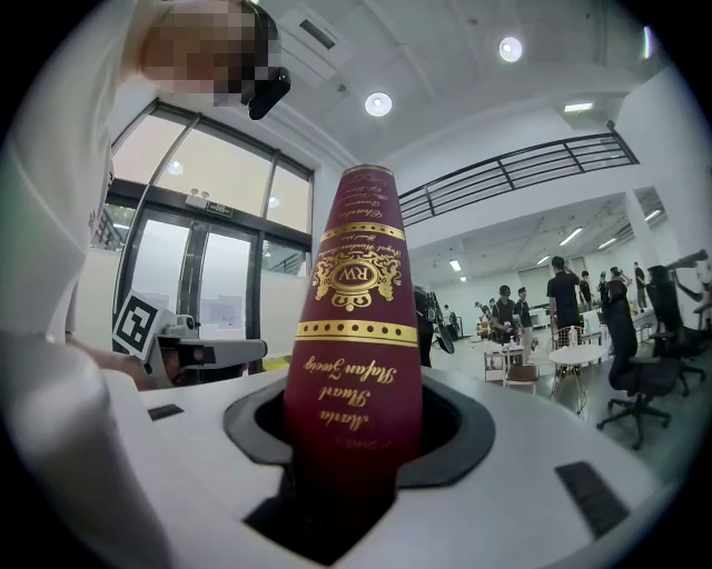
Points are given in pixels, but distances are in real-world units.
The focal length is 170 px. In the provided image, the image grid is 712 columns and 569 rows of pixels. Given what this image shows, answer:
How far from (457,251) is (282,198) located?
4.224m

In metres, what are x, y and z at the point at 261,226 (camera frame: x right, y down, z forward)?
(-1.464, -0.860, 2.296)

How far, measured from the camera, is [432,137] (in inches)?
121.13

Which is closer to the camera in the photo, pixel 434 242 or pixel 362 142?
pixel 434 242

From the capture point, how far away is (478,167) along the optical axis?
2.433 m

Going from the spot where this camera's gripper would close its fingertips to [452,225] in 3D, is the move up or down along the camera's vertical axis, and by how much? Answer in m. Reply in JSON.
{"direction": "up", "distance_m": 1.052}

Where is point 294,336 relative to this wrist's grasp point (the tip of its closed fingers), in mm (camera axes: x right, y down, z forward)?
(-1005, 814, 2411)

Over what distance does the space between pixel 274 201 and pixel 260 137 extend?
1.498 metres

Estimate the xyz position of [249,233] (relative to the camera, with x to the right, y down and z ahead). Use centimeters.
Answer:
(-160.1, -71.8, 219.0)

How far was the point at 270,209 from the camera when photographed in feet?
8.474

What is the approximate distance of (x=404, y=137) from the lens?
327.4 cm

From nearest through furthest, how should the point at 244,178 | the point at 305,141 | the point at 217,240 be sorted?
the point at 217,240, the point at 244,178, the point at 305,141

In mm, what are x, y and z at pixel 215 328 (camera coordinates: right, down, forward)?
(-1736, 566, 1645)

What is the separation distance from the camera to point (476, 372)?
2.740 meters

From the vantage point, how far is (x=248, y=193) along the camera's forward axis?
2.287m

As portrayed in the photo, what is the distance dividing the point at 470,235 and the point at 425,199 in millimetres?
1213

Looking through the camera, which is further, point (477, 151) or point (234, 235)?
point (477, 151)

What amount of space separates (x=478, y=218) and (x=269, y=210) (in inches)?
139.12

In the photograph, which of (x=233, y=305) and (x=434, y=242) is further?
(x=434, y=242)

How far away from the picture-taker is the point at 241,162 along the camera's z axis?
2.232 m

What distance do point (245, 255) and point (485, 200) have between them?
153.07 inches

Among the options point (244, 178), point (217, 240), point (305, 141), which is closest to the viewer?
point (217, 240)

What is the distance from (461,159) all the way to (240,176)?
13.933 feet

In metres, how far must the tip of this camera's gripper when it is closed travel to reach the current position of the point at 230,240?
2.621

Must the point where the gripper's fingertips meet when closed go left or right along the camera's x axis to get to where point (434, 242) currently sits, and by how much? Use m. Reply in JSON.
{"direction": "right", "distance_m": 1.399}

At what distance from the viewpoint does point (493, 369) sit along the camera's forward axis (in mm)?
2155

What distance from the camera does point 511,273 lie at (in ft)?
17.563
